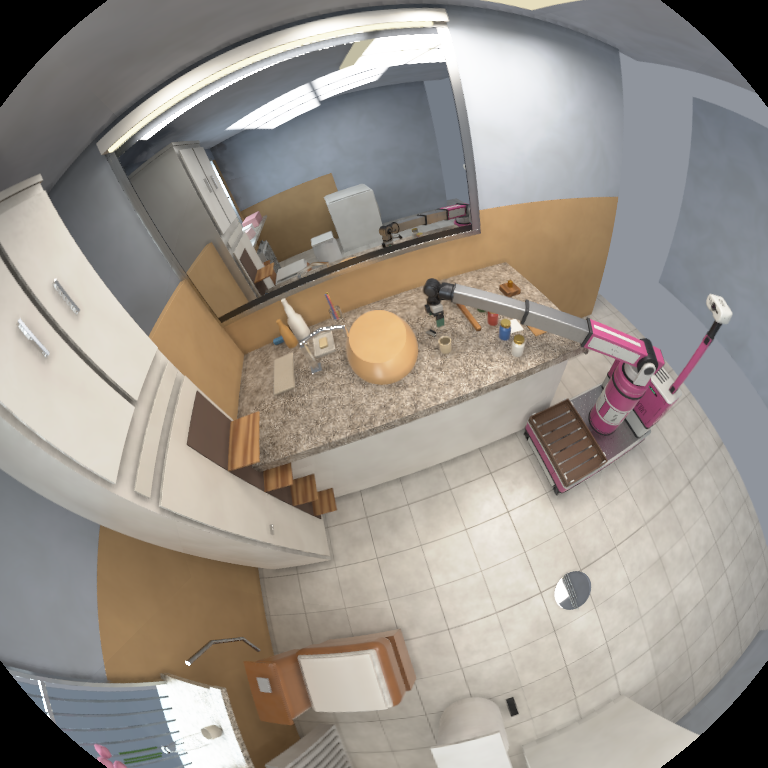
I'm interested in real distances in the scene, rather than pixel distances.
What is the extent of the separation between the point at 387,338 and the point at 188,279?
1164mm

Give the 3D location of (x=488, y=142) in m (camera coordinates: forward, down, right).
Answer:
(1.075, -1.303, 0.564)

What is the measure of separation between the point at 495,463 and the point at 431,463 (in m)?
0.45

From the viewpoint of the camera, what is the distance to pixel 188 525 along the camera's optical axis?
2.318 feet

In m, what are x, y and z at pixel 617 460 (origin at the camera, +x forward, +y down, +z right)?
(1.536, 0.557, 1.702)

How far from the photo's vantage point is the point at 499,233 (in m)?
1.54

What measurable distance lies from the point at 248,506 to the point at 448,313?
1399 millimetres

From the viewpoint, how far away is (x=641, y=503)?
4.237 feet

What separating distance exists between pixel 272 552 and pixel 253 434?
62.8 centimetres

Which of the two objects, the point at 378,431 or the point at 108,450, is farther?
the point at 378,431

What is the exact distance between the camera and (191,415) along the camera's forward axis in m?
0.92

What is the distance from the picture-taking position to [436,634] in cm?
122.8

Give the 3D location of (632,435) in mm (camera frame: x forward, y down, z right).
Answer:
(1383, 346, 1672)

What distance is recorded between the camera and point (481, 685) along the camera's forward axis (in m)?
0.93

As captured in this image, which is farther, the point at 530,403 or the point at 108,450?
the point at 530,403

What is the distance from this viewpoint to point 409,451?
163.0cm

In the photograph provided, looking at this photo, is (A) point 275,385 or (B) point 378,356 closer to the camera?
(B) point 378,356

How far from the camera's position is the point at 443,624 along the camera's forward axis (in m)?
1.26

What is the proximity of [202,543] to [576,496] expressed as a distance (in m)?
2.14

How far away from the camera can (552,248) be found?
66.60 inches

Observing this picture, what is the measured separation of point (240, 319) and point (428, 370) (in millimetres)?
1159
